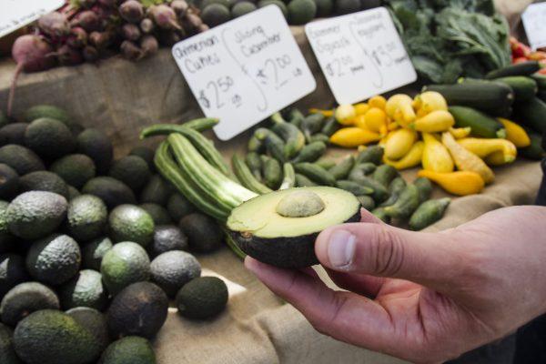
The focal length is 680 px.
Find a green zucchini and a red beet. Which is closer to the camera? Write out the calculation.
Green zucchini: pixel (478, 96), depth ≈ 145.1 cm
Red beet: pixel (29, 59), depth ≈ 126.5 cm
Comparison: 126.5 < 145.1
Closer: red beet
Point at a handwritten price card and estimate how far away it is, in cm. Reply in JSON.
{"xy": [245, 69], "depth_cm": 143.0}
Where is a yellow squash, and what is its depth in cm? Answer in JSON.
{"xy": [456, 181], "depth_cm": 133.0}
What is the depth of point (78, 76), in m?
1.293
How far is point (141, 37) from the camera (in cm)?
132.0
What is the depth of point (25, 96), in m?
1.260
